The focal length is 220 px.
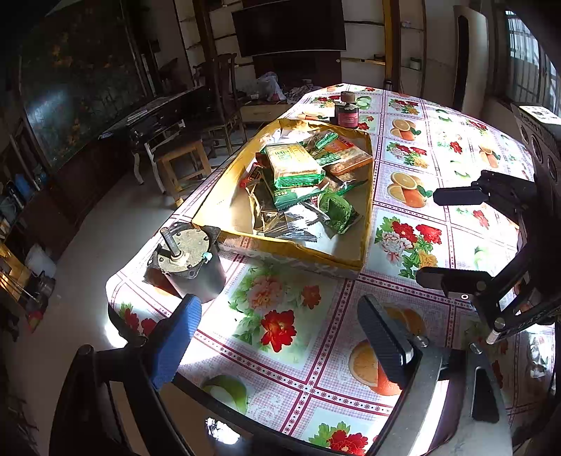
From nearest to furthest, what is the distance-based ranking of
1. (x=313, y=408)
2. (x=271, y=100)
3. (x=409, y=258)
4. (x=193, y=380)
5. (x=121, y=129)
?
(x=313, y=408)
(x=193, y=380)
(x=409, y=258)
(x=121, y=129)
(x=271, y=100)

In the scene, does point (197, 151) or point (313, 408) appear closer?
point (313, 408)

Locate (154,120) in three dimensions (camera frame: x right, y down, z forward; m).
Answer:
(-0.953, -0.876, 1.258)

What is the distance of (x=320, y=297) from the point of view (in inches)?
8.11

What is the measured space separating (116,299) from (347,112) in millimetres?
555

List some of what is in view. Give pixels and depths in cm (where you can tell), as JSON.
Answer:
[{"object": "shallow yellow cardboard box", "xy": [298, 252], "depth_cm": 19.7}, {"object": "wooden stool", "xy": [182, 158]}, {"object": "cork lid", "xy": [347, 96], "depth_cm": 38.6}, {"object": "shaft", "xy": [170, 242], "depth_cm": 16.4}]

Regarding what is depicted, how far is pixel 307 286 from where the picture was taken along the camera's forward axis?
215 mm

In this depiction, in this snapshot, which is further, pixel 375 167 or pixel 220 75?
pixel 220 75

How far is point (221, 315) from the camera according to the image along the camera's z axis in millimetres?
199

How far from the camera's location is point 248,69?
84.42 inches

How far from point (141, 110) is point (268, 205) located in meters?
2.135

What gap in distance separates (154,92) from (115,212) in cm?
209.4

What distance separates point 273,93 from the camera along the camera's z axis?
6.625ft

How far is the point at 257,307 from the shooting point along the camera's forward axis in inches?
8.07

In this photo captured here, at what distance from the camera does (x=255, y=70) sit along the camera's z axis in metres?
2.131

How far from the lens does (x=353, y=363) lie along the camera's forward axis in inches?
6.04

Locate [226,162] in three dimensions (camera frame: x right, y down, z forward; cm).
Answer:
(-10.2, -14.2, 38.9)

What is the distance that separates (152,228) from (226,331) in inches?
62.93
